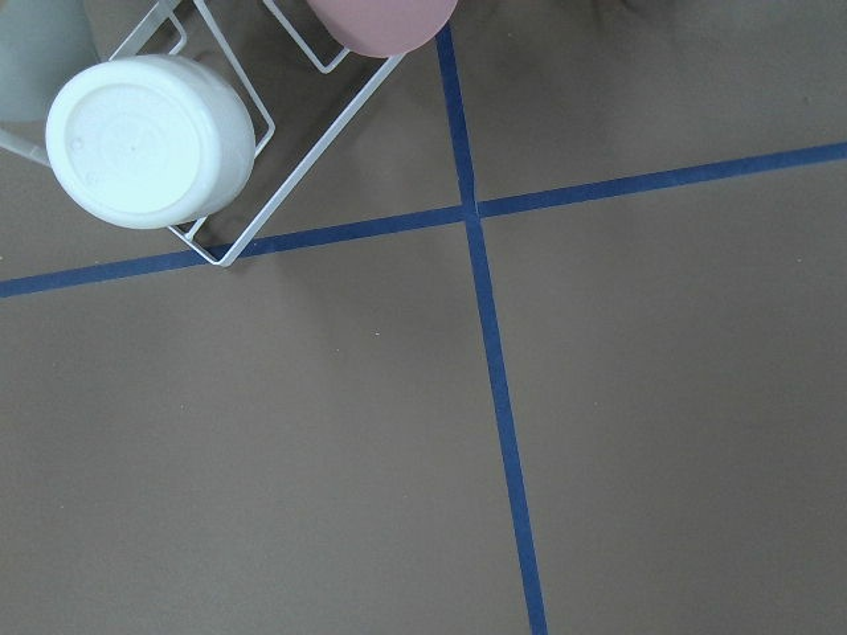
From the image, estimate how long the white cup near (151, 138) really is.
Answer: 0.081 metres.
So how far away from us is the white cup near (151, 138) in this picture?
Answer: 0.216 metres.
Jaw opening for the white cup near (151, 138)?
Answer: 0.057 metres.
